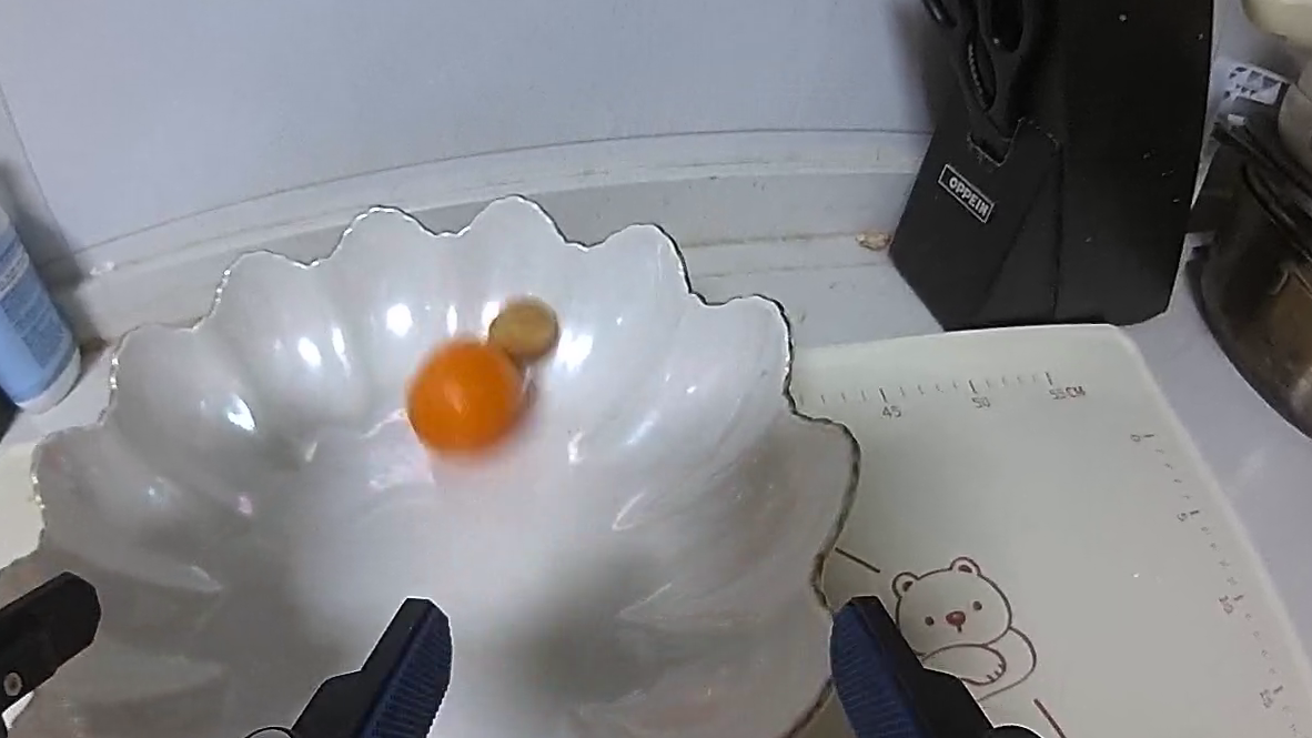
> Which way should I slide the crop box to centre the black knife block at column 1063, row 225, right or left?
Right.
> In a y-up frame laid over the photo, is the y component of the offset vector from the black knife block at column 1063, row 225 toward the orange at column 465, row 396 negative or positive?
Negative.
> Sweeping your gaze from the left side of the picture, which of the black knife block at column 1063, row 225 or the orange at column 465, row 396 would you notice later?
The black knife block.
